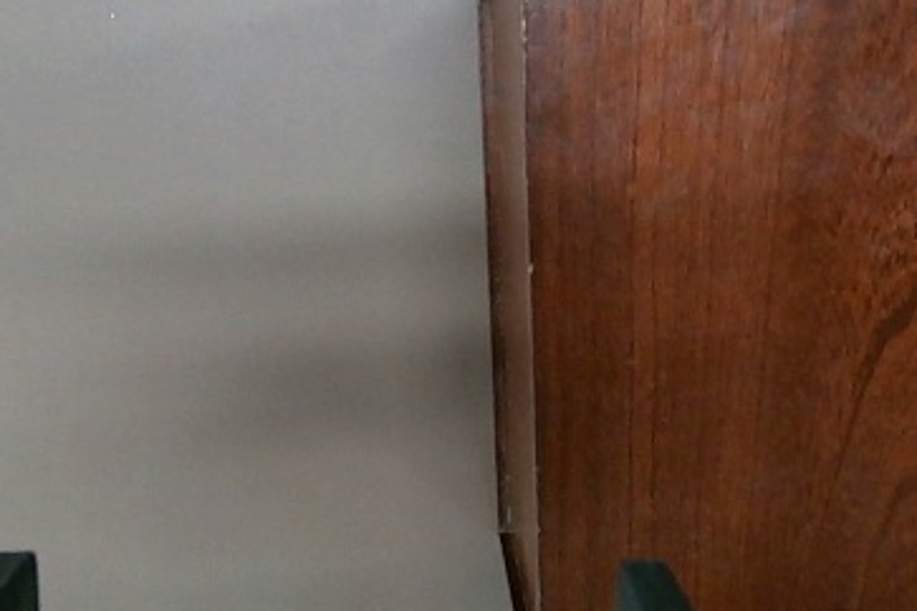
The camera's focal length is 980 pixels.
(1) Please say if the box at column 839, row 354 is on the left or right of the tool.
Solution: From what I can see, right.
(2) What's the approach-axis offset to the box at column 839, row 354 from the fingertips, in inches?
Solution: Looks like 7.8 inches.
